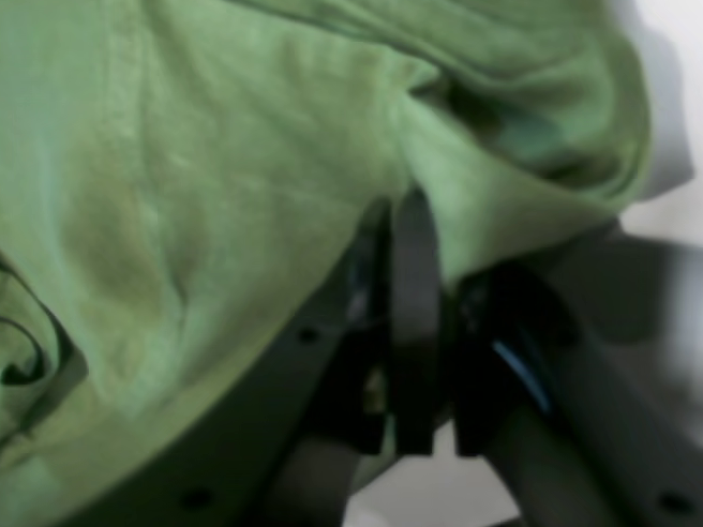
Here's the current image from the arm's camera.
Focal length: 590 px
> Checking: how far is the spot at pixel x=195, y=450 from the spot at pixel x=370, y=297 in cm?
3.7 centimeters
> How far does the camera sit from the spot at pixel x=338, y=330 in cm?
8.5 centimeters
> Tell me the distance between the camera and the spot at pixel x=678, y=494. [cm]
5.3 centimeters
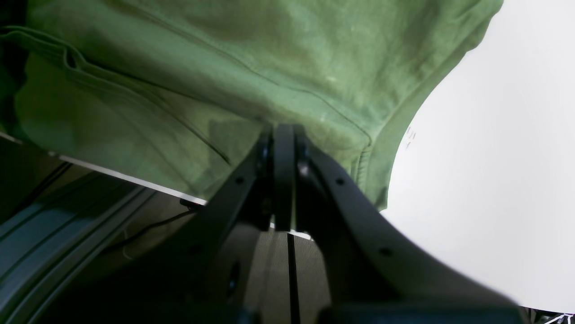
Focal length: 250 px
> Checking: how far is the spot at pixel x=14, y=225 from the spot at pixel x=117, y=29 in cm?
19.9 centimeters
> How far does the camera sit from the spot at pixel x=24, y=309 in cm?
17.6 centimeters
> Tell me the distance between the camera and the spot at pixel x=196, y=52. [cm]
13.6 centimeters
